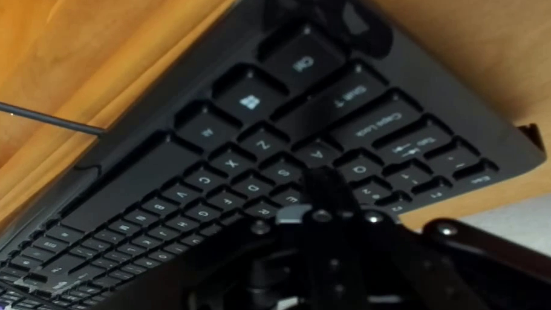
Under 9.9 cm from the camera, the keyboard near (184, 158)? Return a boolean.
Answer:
False
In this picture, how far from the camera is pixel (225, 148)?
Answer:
17.2 cm.
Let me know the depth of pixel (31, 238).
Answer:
26.2 cm.
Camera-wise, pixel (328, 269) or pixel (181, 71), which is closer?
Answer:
Pixel (328, 269).
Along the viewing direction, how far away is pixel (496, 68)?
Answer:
16.7 cm.
